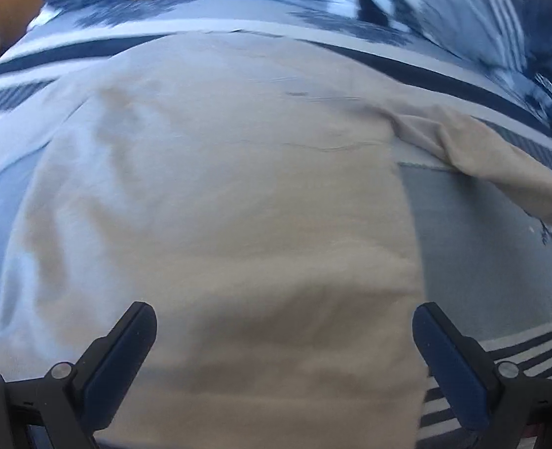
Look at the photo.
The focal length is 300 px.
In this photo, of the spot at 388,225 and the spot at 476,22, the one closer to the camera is the spot at 388,225.
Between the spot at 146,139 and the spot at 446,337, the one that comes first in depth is the spot at 446,337.
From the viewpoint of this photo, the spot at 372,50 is 57.9 centimeters away.
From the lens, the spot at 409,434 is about 21.0 centimeters away.
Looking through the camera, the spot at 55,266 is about 24.1 centimeters away.
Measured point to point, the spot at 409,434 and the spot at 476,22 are 87.6 centimeters apart.
